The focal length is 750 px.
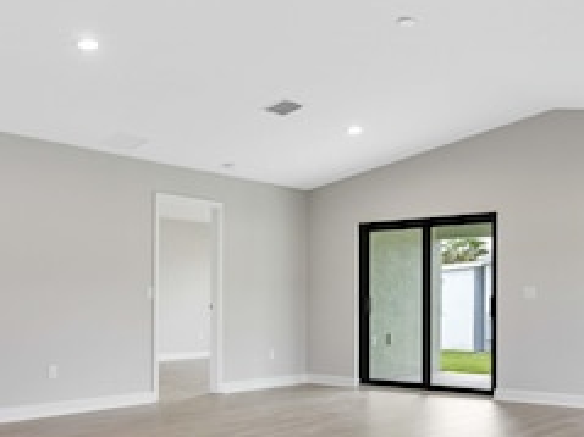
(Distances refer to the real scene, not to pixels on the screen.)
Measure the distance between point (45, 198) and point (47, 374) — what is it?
1606 millimetres

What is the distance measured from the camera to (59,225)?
7.05m

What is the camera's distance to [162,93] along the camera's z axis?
20.0 feet

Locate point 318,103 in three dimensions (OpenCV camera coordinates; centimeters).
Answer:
(24, -97, 662)

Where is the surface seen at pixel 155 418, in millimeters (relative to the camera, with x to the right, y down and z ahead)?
(-1227, 1817, 6647)

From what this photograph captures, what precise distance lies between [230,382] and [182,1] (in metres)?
5.16

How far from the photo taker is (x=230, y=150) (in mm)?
7772

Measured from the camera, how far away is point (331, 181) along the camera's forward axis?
9530 mm

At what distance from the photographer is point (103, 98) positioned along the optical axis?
6110 millimetres

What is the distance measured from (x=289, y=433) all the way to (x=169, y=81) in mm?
2893

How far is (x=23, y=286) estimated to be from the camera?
672 cm

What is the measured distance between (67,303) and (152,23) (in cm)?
326

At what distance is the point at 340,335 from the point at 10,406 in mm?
4152

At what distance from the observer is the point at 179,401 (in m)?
7.73

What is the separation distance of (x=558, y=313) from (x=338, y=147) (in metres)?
2.85

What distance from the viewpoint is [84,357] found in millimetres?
7126

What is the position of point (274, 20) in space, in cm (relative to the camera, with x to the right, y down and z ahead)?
(-10, -122, 486)

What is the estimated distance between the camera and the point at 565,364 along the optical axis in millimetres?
7369
